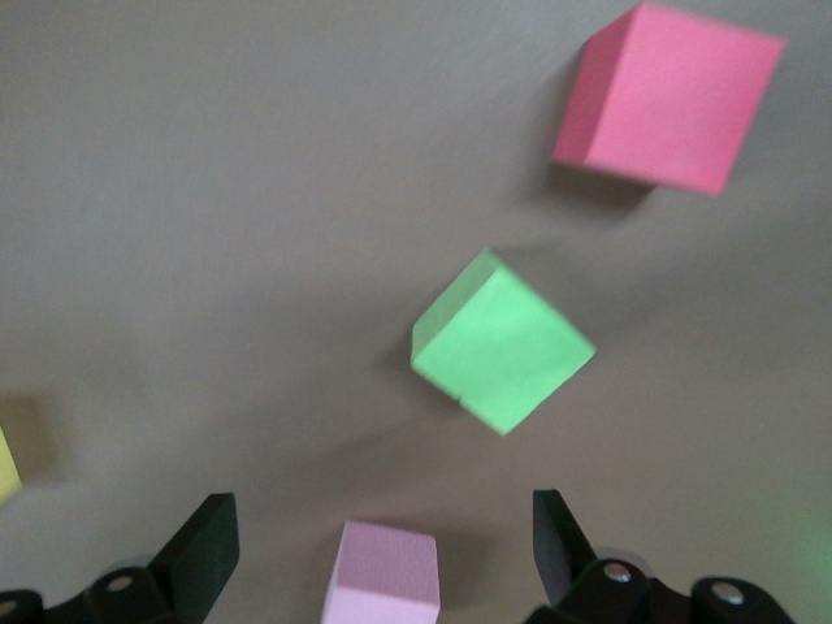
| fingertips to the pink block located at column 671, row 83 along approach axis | 2.0 inches |
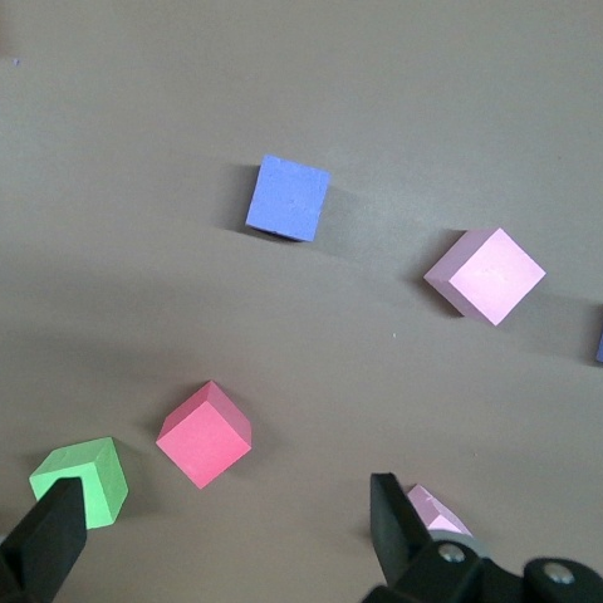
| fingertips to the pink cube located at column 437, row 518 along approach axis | 10.0 inches |
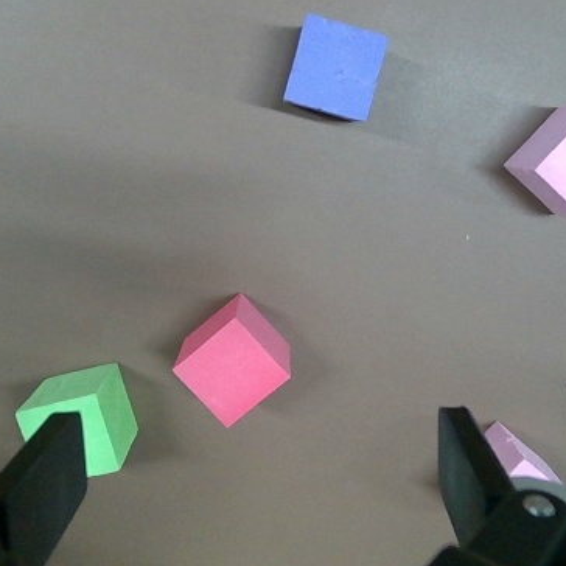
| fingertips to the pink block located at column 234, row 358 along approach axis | 9.9 inches |
